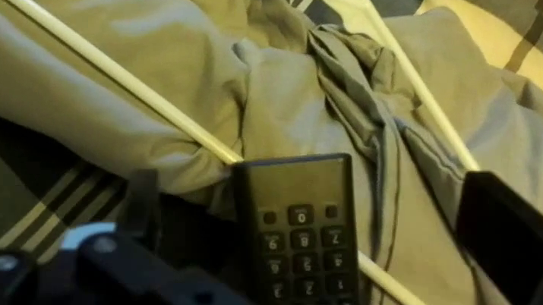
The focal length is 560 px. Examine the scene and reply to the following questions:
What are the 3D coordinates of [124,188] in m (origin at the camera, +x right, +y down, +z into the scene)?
(-0.079, 0.019, 0.292)

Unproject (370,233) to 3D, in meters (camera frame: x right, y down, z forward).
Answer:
(0.046, 0.038, 0.275)

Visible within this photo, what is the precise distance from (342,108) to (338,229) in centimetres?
8.3

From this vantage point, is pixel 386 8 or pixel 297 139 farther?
pixel 386 8

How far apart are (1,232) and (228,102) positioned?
0.433 feet

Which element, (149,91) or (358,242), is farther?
(358,242)

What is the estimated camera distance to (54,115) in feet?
0.81

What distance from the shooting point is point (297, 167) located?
0.24 m

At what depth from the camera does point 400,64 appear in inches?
12.55

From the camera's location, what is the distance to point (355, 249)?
24.8cm

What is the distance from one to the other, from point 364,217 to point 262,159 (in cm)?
6.4

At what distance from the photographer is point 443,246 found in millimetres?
274

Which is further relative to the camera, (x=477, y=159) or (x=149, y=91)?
(x=477, y=159)

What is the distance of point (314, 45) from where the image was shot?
310 millimetres

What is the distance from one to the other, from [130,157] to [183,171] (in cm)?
2.5

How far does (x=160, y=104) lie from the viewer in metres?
0.25

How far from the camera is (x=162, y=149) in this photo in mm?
250

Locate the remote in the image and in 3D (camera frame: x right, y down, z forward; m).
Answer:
[300,230], at (0.011, 0.033, 0.239)
